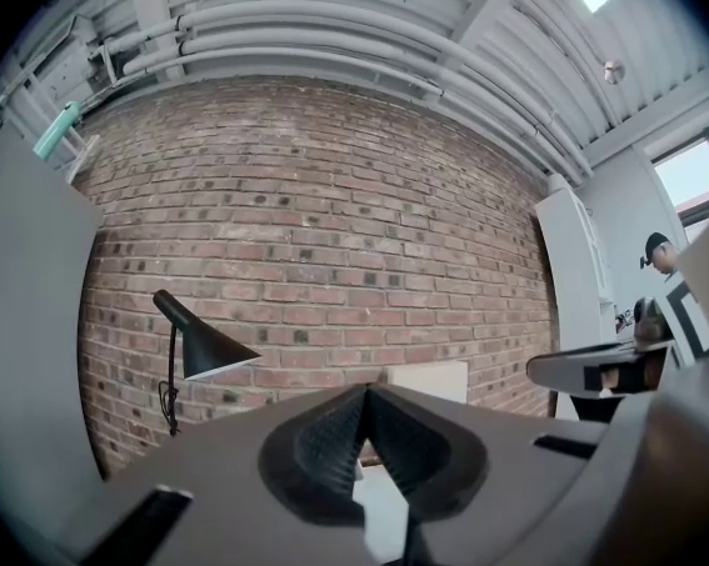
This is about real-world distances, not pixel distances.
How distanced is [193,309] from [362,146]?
0.845 meters

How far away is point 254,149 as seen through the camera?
1.943 ft

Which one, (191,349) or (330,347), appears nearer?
(191,349)

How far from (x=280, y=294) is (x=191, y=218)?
15.58 inches

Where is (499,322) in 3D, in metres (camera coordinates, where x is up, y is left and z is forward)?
(-0.165, -0.618, 0.673)

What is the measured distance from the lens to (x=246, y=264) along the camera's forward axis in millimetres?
502

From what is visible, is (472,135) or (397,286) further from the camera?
(472,135)

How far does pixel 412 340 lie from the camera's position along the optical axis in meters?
0.563

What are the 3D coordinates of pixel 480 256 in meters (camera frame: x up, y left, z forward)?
(0.120, -0.544, 0.724)

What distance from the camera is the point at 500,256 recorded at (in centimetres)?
76.4

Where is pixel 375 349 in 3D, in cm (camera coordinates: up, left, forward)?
(-19.4, -6.2, 53.1)

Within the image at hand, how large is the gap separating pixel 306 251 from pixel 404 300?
33.7 centimetres

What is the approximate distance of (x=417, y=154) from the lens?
78.2 cm

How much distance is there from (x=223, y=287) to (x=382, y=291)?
0.462m

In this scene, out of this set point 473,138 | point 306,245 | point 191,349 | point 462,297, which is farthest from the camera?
point 473,138

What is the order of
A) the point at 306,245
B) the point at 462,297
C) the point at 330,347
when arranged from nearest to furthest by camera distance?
the point at 330,347
the point at 306,245
the point at 462,297

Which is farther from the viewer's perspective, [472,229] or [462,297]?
[472,229]

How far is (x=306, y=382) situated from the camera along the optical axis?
465 millimetres

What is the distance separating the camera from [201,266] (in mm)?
468

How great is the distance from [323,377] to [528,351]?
38.09 inches

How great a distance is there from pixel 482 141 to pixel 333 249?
143.5 centimetres

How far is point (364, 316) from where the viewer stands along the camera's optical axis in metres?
0.546

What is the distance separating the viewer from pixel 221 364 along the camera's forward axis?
237 millimetres
